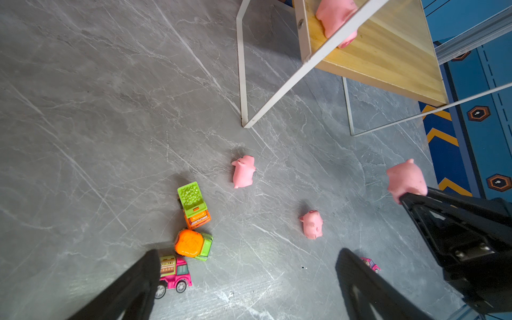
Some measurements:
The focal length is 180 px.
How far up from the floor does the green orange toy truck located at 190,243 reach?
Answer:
About 3.7cm
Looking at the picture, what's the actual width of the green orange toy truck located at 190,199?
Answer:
About 2.6cm
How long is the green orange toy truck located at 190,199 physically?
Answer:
About 5.1cm
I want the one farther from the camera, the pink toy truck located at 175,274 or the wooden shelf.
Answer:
The wooden shelf
